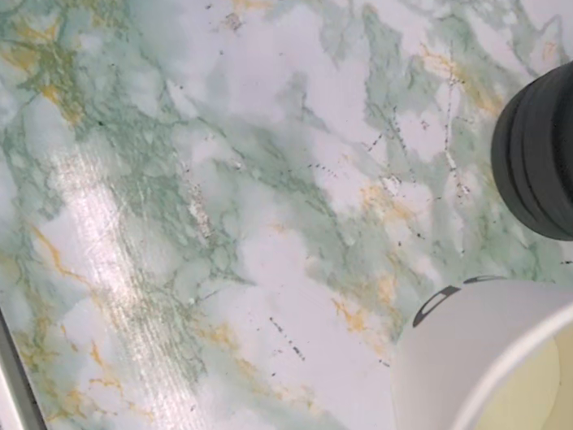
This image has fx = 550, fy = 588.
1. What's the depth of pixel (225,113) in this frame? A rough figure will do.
310 millimeters
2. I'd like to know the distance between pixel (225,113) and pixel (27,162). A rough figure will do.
101 millimeters
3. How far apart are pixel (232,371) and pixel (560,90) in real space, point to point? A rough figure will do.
211 millimeters
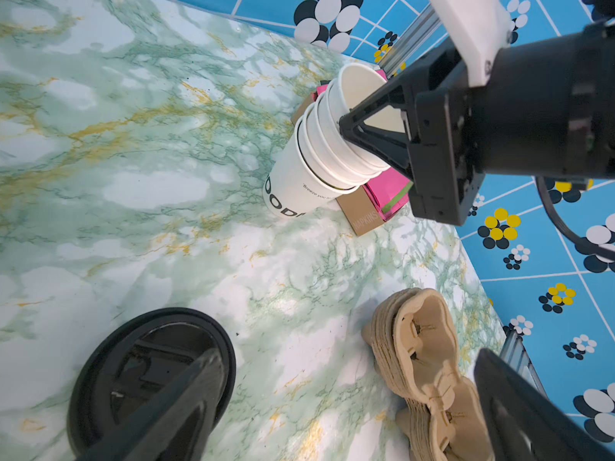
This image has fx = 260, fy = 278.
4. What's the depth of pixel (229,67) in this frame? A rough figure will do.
369 millimeters
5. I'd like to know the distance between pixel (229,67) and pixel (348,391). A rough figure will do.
426 millimeters
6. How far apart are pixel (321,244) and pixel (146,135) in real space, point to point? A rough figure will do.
226 millimeters
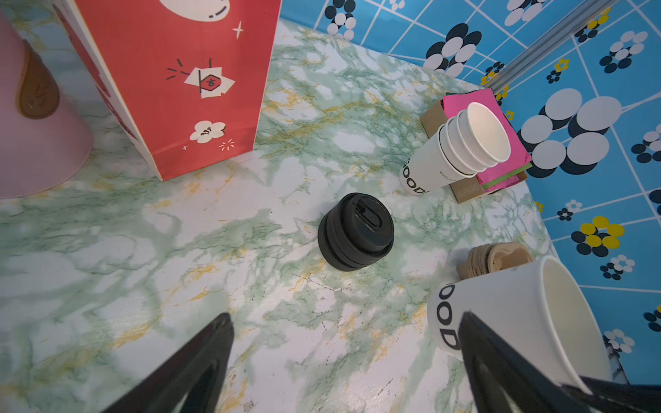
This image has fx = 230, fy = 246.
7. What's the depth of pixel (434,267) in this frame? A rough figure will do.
400 millimeters
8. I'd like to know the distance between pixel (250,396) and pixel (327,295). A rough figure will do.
121 millimeters
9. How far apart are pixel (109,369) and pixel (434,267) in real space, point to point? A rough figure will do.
410 millimeters
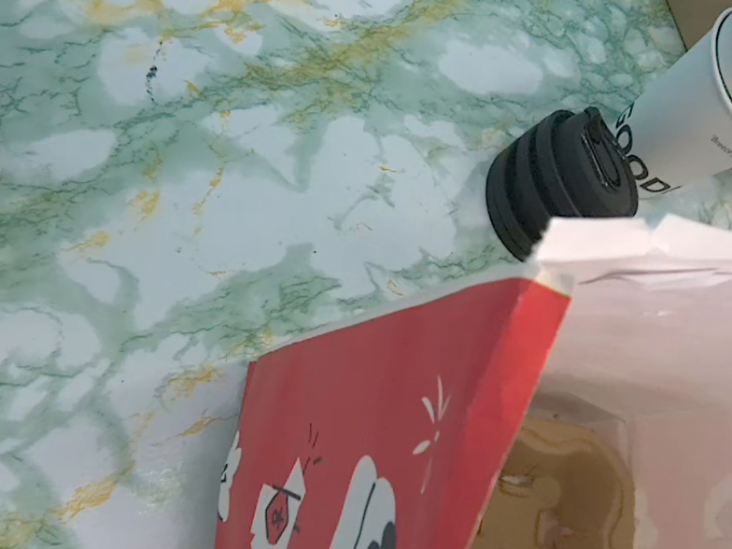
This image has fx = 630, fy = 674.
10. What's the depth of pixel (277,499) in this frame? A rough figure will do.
187 millimeters
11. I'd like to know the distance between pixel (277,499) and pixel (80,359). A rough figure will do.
170 millimeters
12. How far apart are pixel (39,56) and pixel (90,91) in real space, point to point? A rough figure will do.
29 millimeters
